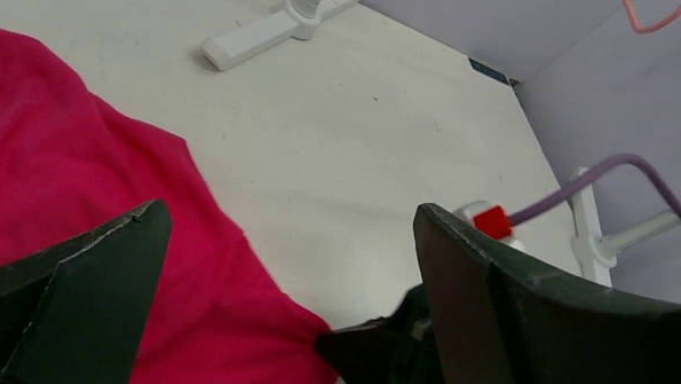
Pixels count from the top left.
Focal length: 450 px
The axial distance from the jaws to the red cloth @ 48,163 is 0.11 m.
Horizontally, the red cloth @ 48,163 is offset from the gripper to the left.
